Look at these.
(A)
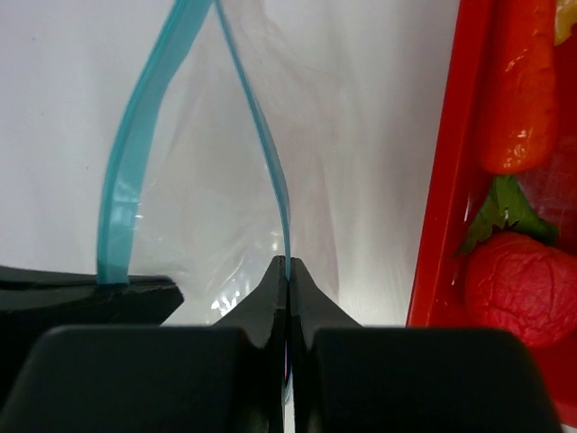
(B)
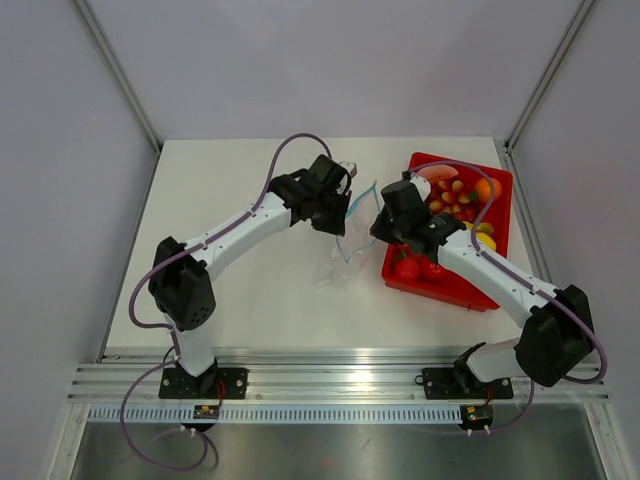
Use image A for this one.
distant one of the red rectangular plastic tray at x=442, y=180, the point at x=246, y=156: The point at x=246, y=156
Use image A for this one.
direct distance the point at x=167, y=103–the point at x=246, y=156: 10.9 centimeters
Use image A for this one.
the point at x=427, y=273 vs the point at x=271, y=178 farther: The point at x=271, y=178
